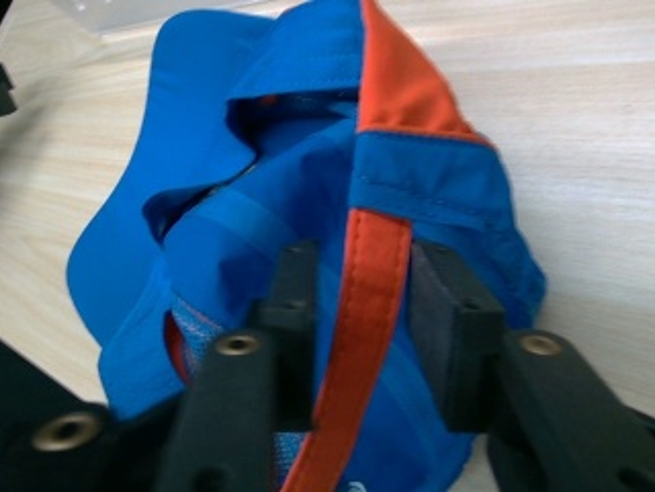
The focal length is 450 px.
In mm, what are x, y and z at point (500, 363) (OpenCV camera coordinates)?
(26, 18, 67)

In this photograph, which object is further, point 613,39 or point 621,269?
point 613,39

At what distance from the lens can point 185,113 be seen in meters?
0.24

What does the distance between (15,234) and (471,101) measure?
0.34 meters

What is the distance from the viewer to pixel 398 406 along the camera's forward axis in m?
0.11

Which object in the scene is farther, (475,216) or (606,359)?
(606,359)

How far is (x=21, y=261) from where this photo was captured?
12.42 inches

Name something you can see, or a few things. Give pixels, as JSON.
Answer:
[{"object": "cap", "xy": [230, 132]}]

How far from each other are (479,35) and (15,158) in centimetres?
39.0

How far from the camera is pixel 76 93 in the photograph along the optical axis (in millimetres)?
364

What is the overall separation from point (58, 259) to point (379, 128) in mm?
275

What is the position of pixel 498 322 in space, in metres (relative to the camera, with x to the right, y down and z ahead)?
(0.026, 0.012, 0.068)

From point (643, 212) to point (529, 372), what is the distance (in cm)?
10.1

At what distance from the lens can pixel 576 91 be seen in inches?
6.02

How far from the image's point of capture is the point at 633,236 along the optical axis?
0.13m

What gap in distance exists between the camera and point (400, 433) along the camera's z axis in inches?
4.35

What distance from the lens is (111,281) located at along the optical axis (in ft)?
0.80

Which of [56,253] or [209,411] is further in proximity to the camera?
[56,253]
